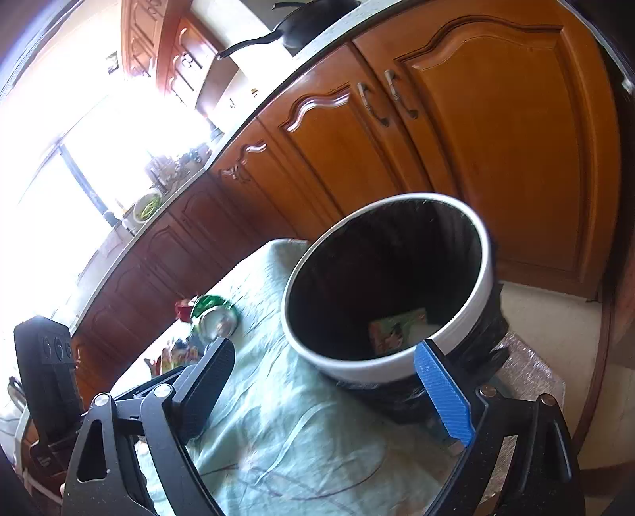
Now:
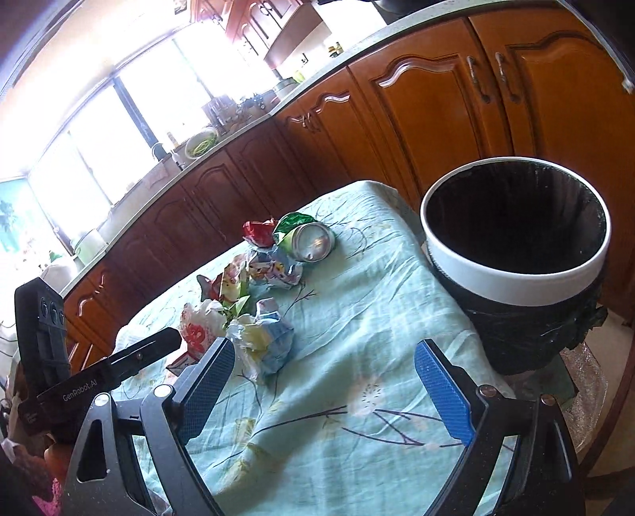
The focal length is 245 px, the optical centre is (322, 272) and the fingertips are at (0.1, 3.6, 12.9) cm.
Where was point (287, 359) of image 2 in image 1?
[205, 427]
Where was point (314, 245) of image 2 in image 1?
[217, 329]
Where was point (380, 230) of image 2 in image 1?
[267, 305]
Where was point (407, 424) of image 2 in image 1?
[270, 480]
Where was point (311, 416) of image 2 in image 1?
[218, 470]
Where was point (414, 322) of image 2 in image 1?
[276, 400]
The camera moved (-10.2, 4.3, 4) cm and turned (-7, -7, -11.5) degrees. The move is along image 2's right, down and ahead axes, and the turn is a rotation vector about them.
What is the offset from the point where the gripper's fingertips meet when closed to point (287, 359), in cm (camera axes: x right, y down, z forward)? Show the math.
Match in image 1: (205, 427)
Lens distortion: too large to triangulate
Depth ≈ 20.7 cm
Right of the camera ≈ -3.1 cm
Down from the camera ≈ 7.7 cm
From the fingertips = (right, down, depth) − fingertips = (-3.1, 7.7, 20.7) − (0.1, 3.6, 12.9) = (-3.2, 4.1, 7.8) cm
Between the fingers? no
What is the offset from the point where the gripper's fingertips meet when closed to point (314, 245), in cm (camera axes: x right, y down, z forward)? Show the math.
Match in image 1: (217, 329)
Lens distortion: too large to triangulate
Depth ≈ 29.2 cm
Right of the camera = (x − centre x) × depth / focal length = (314 − 322) × 29.2 / 245 = -1.0 cm
Down from the camera = (y − centre y) × depth / focal length = (245 − 272) × 29.2 / 245 = -3.2 cm
From the fingertips = (right, down, depth) − fingertips = (-1.0, -3.2, 29.2) − (0.1, 3.6, 12.9) = (-1.1, -6.8, 16.3) cm
Between the fingers? no
